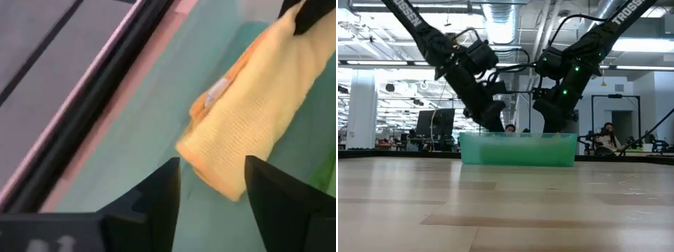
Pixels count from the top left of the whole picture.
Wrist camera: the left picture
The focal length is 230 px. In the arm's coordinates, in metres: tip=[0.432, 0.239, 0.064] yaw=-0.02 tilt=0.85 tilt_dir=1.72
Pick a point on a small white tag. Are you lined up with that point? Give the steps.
Small white tag: at (214, 93)
Where the gripper would land, going straight down: (217, 183)
Offset right in the picture ≈ 0.003 m
Offset up in the picture ≈ 0.050 m
Picture right, in the arm's axes = (cos(yaw), sin(yaw)) = (cos(-0.02), sin(-0.02)) = (1.000, -0.020)
Picture up, in the arm's axes = (-sin(yaw), cos(yaw)) = (0.020, 1.000)
Move = offset right × picture right + offset up × picture up = 0.003 × (1.000, -0.020) + 0.050 × (0.020, 1.000) = (0.004, 0.050) m
Goal = tip + move = (0.432, 0.239) + (0.004, 0.050) = (0.436, 0.289) m
Length of the move = √(0.004² + 0.050²) = 0.050 m
Lined up (within 0.02 m)? 0.050 ≥ 0.02, so no
